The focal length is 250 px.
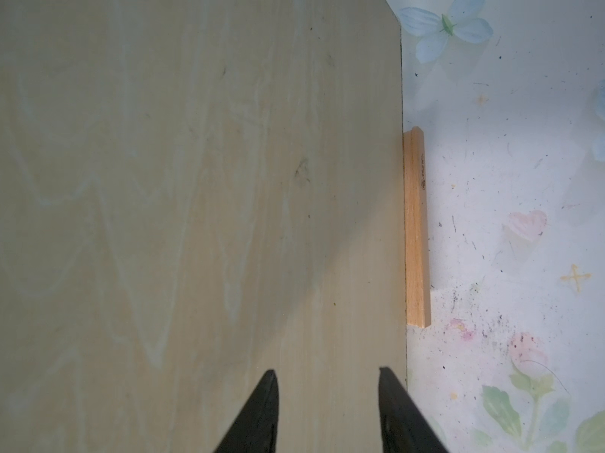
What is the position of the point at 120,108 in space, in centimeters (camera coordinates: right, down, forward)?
(-6.4, -3.9, 9.7)

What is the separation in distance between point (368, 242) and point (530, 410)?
25.2cm

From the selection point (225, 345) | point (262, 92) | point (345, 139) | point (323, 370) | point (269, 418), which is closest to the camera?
point (269, 418)

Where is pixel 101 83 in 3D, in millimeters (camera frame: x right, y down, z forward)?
(-68, -45, 94)

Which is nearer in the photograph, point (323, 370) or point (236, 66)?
point (236, 66)

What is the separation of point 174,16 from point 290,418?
0.189 meters

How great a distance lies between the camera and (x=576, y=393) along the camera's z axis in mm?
233

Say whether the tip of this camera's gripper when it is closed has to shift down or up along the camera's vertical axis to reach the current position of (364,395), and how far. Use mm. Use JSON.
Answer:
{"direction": "down", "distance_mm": 71}

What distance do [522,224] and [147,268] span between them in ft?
1.139

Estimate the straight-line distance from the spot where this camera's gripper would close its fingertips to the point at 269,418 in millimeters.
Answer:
24

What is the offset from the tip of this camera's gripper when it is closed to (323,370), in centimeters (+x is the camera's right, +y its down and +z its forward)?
(0.6, 3.4, 6.9)

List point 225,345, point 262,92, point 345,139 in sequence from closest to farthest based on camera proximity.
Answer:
point 225,345 < point 262,92 < point 345,139

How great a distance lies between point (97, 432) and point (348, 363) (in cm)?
14.2

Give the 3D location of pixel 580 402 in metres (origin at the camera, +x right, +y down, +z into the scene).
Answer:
(0.283, 0.167, 0.231)

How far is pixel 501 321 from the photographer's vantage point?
0.862 feet

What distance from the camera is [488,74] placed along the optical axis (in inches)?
11.70

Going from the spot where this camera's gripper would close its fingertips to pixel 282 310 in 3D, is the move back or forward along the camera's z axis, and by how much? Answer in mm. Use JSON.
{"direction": "forward", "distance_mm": 49}

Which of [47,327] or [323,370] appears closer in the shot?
[47,327]

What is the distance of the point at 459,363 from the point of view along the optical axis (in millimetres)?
272

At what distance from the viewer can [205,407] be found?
0.109 metres

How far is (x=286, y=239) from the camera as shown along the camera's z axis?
14.7cm

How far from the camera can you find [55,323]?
82 mm

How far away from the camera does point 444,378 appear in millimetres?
276

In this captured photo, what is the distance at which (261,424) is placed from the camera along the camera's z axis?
7.0 centimetres

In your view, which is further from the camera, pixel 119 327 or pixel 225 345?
pixel 225 345

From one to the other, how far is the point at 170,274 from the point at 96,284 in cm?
2.2

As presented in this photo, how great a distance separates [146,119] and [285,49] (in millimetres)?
95
